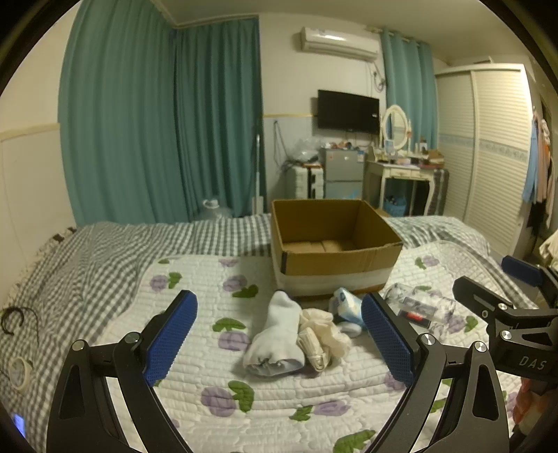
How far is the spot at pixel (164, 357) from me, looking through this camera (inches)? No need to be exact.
about 3 in
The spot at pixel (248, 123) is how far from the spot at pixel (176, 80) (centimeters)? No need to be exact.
about 94 cm
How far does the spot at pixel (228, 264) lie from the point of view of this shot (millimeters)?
about 448 mm
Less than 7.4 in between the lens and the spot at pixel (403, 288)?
no
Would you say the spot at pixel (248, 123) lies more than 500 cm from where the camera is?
no
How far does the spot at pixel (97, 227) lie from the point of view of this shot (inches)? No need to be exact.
about 25 in
